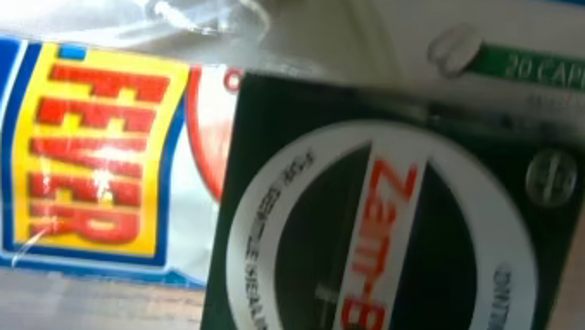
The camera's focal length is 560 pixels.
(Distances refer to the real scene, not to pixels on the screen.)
**how far apart point (138, 109) and point (377, 33)**
around 6.1 cm

**Find the distance between point (380, 265) and point (482, 215).**
around 2.3 cm

**Point (377, 33) — depth?**
around 9.9 cm

**Is the camera more than 10 cm away from point (138, 109)?**
yes

**Is the separation between point (482, 215) and the camera under 20 cm?**
yes

**Distance of point (6, 158) from the lens?**
around 13.7 cm

**Now find how far point (6, 158) is from point (509, 242).**
around 11.6 cm

**I need to know if point (156, 239) is closer than 11 cm to the camera.**
no

